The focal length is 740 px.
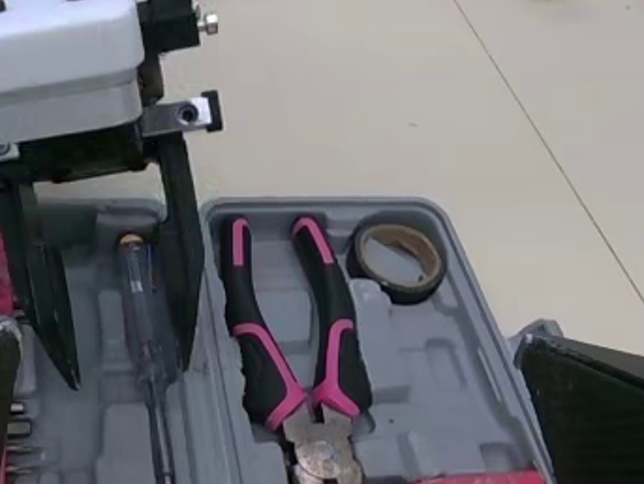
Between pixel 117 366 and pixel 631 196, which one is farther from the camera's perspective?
pixel 631 196

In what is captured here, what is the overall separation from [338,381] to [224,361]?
43 millimetres

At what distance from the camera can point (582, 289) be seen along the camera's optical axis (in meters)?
0.379

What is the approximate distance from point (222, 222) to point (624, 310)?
201 millimetres

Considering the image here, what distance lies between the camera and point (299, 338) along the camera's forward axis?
299 millimetres

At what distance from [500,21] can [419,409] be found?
33.3 cm

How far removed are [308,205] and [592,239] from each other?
162 millimetres

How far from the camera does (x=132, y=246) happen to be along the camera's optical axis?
29.6 centimetres

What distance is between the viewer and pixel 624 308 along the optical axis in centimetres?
37.8

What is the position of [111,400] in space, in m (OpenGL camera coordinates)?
(-0.075, -0.057, -0.256)

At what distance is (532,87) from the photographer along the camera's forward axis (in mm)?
490

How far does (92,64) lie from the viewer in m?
0.173

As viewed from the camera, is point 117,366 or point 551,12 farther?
point 551,12

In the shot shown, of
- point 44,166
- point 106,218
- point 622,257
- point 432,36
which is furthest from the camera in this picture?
point 432,36

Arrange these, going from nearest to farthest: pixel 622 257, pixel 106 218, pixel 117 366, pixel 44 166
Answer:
1. pixel 44 166
2. pixel 117 366
3. pixel 106 218
4. pixel 622 257

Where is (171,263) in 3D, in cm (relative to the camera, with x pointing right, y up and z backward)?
(-5.1, -0.8, -24.9)

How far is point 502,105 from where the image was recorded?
0.469 meters

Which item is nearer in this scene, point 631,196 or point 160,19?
point 160,19

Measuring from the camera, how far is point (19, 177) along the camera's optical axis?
22.6 cm

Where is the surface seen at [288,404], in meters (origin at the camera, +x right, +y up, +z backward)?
(-0.012, -0.059, -0.265)

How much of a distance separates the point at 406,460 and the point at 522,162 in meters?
0.222

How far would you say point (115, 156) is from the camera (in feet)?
0.751
